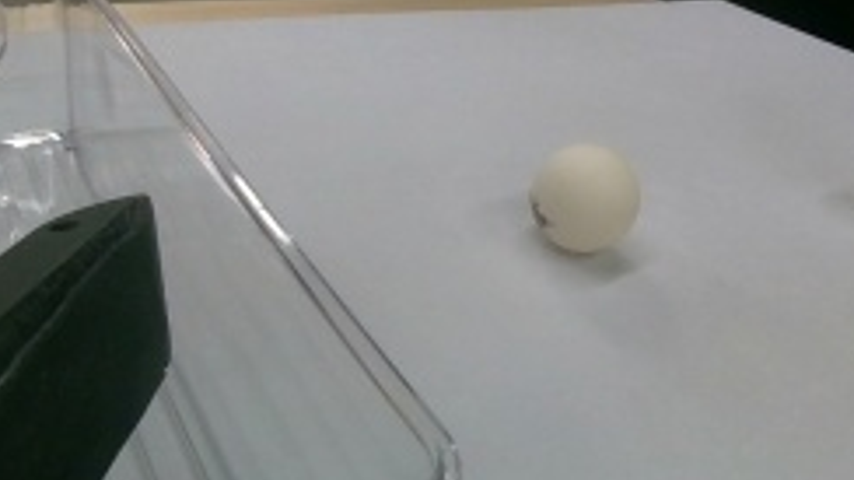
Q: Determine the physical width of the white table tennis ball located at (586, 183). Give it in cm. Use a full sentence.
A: The real-world width of the white table tennis ball located at (586, 183) is close to 3.9 cm.
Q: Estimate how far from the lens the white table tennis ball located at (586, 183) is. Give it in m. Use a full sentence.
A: The range from the camera to the white table tennis ball located at (586, 183) is 0.265 m.
